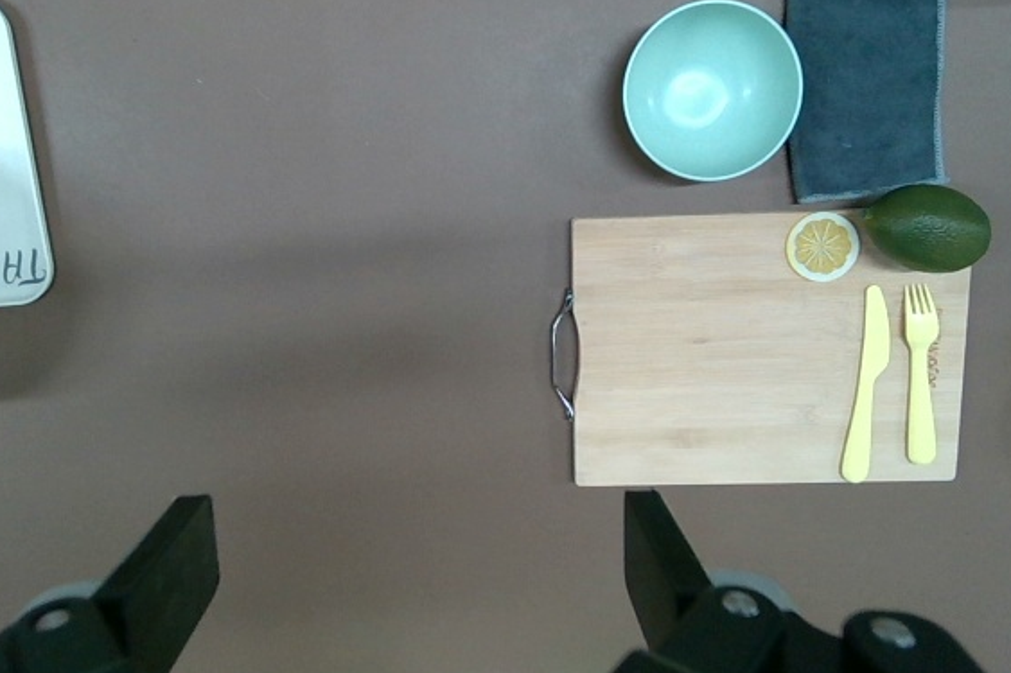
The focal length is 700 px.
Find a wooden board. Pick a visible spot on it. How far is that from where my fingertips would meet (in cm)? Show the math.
Where the fingertips would meet: pixel (421, 503), depth ~ 16.4 cm
Wooden board: pixel (717, 356), depth ~ 59.0 cm
Ahead = object depth - fingertip depth = 59.0 - 16.4 = 42.6 cm
Right of the fingertips ~ 22.4 cm
Down from the fingertips ~ 3.0 cm
Total distance = sqrt(ahead**2 + right**2 + down**2) = sqrt(42.6**2 + 22.4**2 + 3.0**2) = 48.2 cm
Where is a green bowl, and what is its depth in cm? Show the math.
Pixel: (712, 81)
Edge pixels: (712, 0), (712, 180)
Apparent span = 180 - 0 = 180 px
Physical span ~ 13.5 cm
Distance from the camera = focal length * physical span / apparent span = 700 * 13.5 / 180 = 52.5 cm
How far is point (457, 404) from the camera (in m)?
0.613
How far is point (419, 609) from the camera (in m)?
0.645
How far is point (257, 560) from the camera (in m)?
0.644
